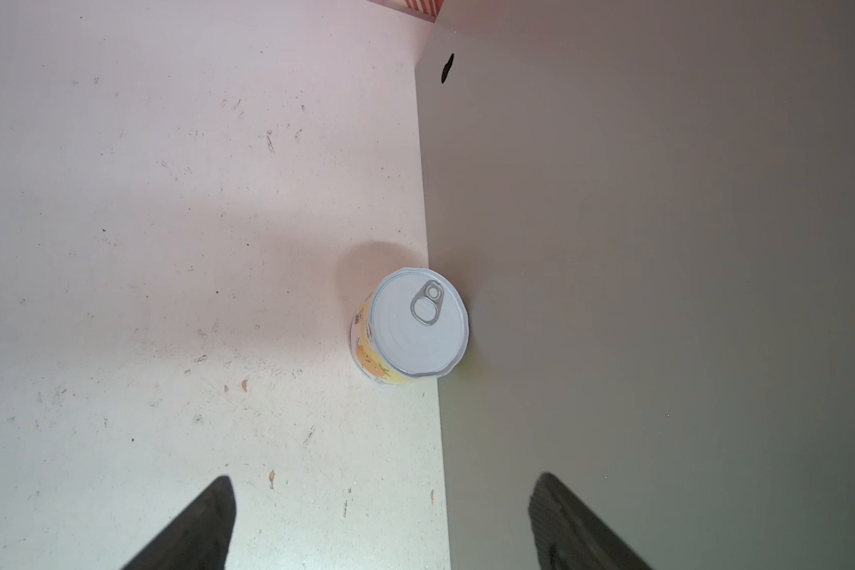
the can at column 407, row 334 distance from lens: 23 cm.
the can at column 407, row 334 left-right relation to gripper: Right.
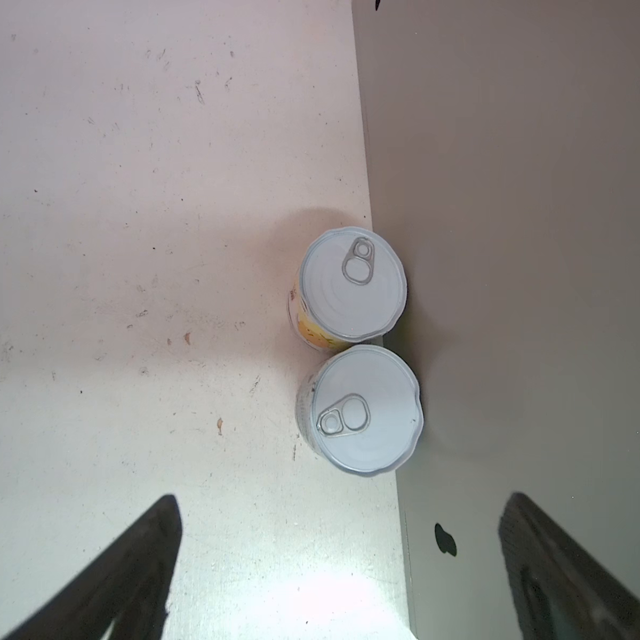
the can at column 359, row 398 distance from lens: 22 cm.
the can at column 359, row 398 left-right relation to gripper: Right.
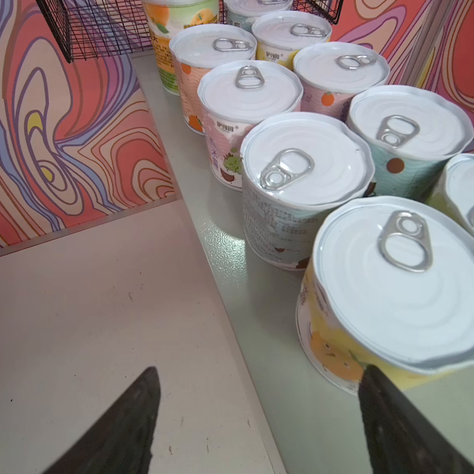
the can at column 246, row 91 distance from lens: 19 cm.
